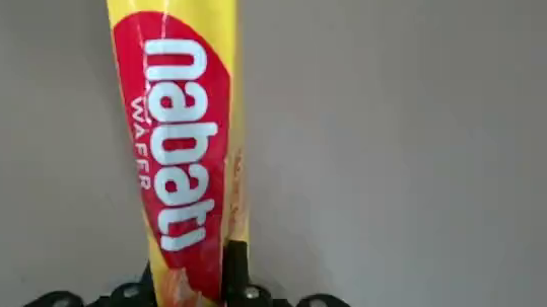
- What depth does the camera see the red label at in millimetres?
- 82 mm
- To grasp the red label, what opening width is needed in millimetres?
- 21 mm
